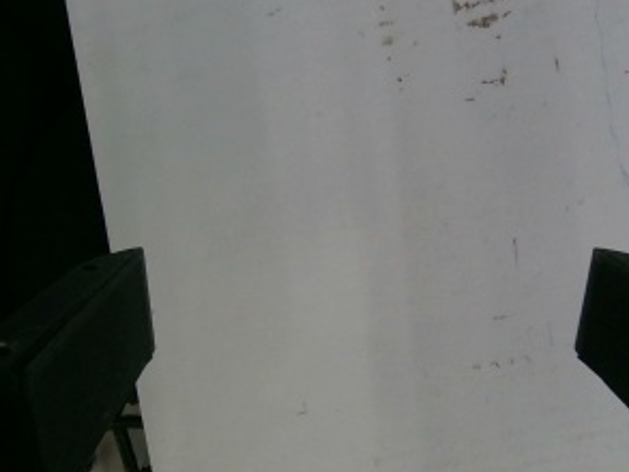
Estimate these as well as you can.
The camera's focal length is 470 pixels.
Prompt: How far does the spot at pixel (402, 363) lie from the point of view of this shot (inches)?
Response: 10.8 in

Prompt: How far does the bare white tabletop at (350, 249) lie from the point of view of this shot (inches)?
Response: 10.8 in

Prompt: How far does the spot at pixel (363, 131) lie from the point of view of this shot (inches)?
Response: 10.6 in

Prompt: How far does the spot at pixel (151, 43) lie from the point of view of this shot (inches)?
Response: 10.9 in

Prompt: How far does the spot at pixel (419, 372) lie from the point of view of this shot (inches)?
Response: 10.8 in

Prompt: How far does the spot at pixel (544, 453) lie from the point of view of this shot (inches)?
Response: 10.6 in

